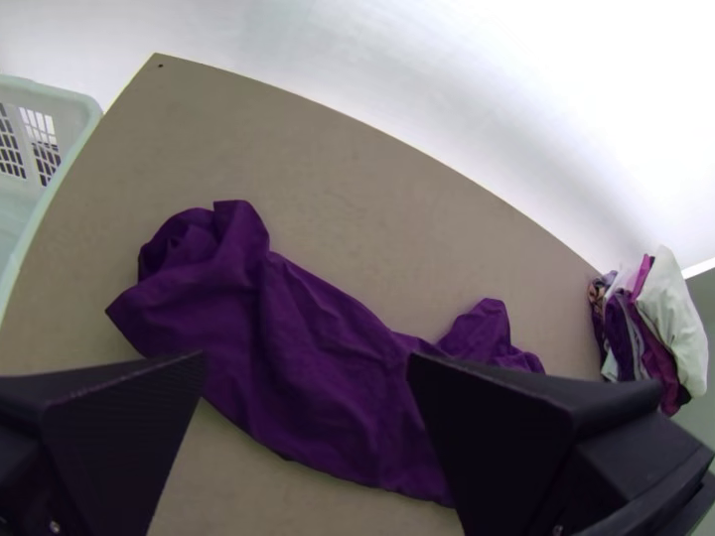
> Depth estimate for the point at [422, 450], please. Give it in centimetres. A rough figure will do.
I'd estimate 32 cm.
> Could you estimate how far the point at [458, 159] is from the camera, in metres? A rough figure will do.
I'd say 0.57 m.
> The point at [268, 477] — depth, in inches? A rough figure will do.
It's roughly 10 in from the lens.
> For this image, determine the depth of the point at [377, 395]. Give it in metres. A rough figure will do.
Close to 0.31 m.
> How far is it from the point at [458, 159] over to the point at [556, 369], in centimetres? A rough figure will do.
Best guess: 40 cm.
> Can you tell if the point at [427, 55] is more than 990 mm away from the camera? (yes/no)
no
